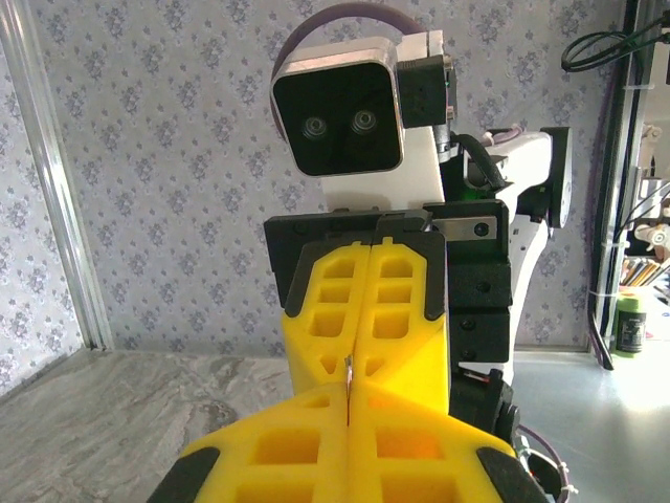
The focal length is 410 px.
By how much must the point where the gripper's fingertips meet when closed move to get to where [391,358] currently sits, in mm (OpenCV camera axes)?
(12, -7, 14)

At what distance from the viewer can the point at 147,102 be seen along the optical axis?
0.757 m

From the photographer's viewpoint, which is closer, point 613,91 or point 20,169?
point 613,91

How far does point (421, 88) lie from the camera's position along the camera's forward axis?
141 millimetres

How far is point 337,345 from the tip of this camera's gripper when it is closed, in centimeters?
2.4

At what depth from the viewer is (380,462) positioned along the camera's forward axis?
6.0 centimetres

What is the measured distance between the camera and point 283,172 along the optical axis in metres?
0.756

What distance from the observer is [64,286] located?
856 millimetres

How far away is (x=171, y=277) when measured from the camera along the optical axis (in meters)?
0.860

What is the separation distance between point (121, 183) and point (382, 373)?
855mm

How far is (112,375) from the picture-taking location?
0.750 meters

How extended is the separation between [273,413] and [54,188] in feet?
3.064

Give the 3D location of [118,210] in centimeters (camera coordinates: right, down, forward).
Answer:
(-45.2, -8.6, 83.3)

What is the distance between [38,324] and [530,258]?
2.891ft

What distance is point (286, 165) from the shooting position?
0.751m

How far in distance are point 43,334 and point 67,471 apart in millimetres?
371

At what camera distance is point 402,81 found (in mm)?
141

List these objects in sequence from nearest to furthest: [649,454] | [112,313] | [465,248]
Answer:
[465,248], [649,454], [112,313]

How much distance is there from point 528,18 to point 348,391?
718mm

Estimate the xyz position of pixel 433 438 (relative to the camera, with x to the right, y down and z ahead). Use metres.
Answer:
(0.016, 0.031, 0.068)

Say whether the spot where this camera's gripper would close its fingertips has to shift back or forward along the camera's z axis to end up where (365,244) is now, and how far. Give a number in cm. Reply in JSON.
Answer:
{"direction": "forward", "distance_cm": 5.9}

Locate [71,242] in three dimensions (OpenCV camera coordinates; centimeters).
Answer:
(-55.9, -2.0, 84.8)

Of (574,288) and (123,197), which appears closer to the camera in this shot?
(574,288)

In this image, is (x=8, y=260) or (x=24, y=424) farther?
(x=8, y=260)

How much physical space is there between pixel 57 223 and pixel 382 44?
0.910 meters

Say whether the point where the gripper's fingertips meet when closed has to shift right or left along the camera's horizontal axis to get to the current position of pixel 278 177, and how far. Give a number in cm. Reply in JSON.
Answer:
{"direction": "left", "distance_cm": 11.4}

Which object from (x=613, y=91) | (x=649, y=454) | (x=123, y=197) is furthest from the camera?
(x=123, y=197)
